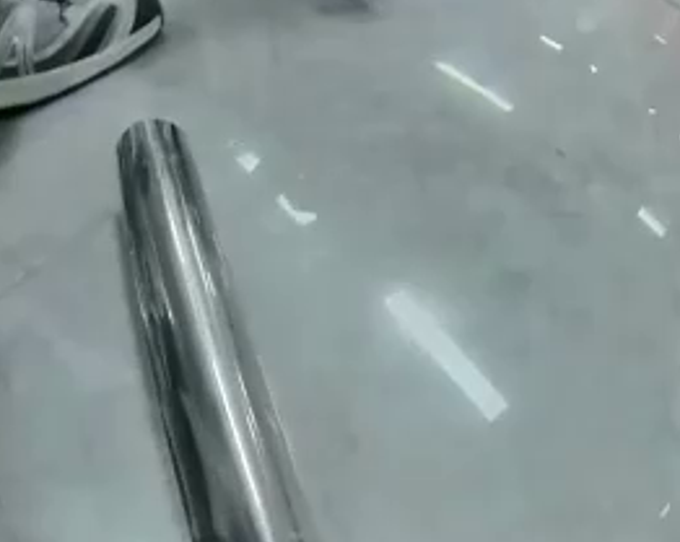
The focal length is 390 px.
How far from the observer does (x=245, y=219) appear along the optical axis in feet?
0.558

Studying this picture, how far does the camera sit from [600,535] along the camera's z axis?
103 millimetres

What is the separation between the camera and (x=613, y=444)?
0.121 m

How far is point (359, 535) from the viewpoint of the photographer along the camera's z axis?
0.102 m

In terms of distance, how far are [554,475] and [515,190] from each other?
127mm

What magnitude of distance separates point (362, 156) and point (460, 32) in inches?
6.67

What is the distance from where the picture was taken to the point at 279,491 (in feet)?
0.300

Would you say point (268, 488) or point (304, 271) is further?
point (304, 271)

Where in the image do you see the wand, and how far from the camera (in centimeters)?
(198, 379), 10.1 centimeters

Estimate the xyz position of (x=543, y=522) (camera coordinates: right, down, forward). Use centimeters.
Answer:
(7.0, 7.8, 10.6)

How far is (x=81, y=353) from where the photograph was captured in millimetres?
132

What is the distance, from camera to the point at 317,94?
0.734ft

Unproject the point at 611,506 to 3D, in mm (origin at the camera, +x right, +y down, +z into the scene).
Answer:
(98, 76, 108)

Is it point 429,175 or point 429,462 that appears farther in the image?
point 429,175

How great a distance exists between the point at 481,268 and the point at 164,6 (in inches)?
14.18

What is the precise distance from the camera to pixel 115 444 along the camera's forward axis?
0.372 feet

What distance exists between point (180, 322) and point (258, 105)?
0.155 metres

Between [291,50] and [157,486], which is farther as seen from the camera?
[291,50]
